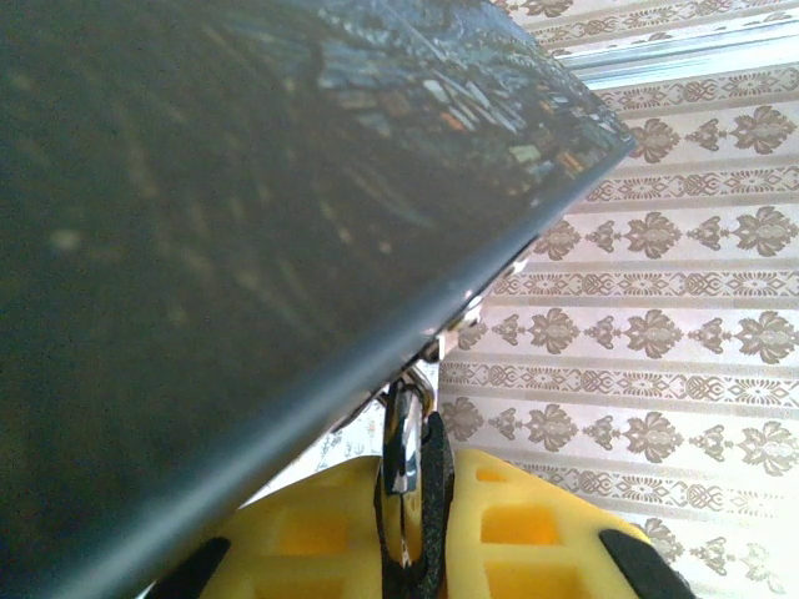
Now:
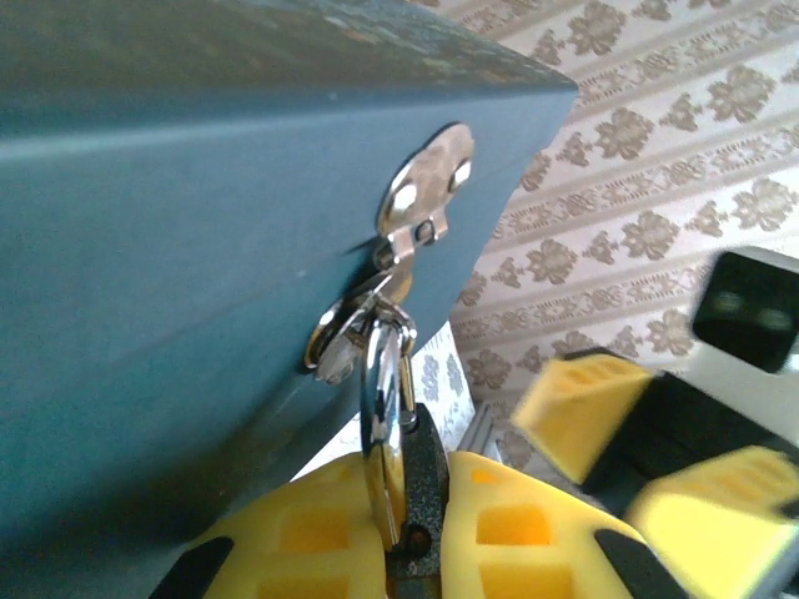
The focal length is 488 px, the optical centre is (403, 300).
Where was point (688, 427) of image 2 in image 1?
out of view
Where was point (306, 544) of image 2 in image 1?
on the gripper
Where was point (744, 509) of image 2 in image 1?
out of view
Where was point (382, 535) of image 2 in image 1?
on the gripper
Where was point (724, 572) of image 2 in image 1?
out of view
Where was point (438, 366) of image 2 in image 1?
hidden
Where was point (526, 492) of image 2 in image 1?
on the gripper
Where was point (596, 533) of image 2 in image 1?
on the gripper
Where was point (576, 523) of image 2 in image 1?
on the gripper
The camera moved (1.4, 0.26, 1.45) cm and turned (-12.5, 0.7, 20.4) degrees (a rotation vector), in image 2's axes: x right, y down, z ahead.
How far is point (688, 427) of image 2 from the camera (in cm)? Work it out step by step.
In image 1: out of view, so can't triangulate
Depth by eye ~ 20.2 cm
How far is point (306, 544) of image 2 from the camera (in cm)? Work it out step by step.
In image 1: it moves with the camera, so can't triangulate
Depth by eye ~ 6.5 cm
